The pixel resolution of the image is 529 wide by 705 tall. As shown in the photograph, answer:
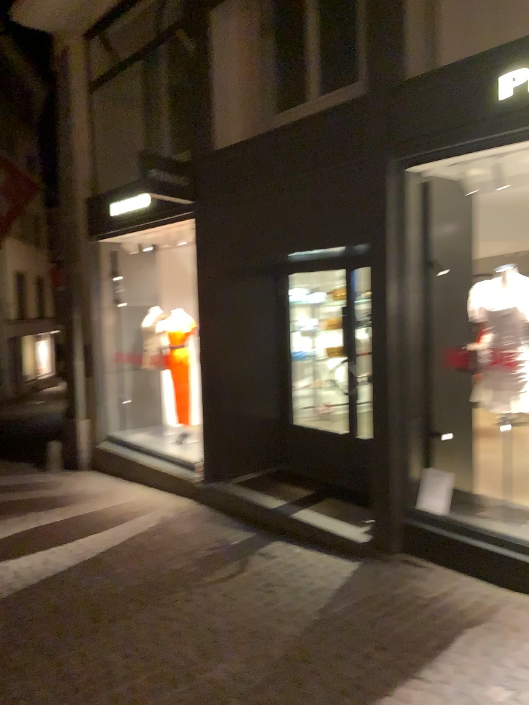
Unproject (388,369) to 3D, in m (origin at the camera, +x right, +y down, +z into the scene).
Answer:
(0.89, 0.17, 4.19)

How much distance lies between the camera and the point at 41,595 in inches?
159

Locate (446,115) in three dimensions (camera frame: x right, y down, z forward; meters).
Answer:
(1.18, -1.48, 3.80)

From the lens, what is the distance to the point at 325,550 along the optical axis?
439 centimetres

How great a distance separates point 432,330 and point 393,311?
454 mm

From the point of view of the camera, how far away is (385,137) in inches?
165

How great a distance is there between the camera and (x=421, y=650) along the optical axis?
2.98 meters

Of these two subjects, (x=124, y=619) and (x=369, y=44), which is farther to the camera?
(x=369, y=44)

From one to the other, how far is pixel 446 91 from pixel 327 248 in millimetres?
1478

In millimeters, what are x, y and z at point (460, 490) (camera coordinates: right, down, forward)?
(1426, 1054, 4262)

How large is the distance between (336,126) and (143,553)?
12.0 feet

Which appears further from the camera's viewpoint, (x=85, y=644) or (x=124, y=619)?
(x=124, y=619)

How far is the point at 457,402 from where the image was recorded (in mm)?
4402

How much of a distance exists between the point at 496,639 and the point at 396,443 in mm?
1467

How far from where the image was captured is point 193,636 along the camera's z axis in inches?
132

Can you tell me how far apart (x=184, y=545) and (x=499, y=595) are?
2.37 m

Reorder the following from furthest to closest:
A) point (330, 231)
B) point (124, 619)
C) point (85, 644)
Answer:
point (330, 231) → point (124, 619) → point (85, 644)

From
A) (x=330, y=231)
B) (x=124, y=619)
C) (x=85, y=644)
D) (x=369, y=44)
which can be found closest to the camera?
(x=85, y=644)

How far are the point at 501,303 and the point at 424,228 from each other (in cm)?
77

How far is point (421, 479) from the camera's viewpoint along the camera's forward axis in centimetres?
428

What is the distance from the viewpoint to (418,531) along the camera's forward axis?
423 cm

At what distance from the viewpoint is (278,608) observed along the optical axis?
358cm
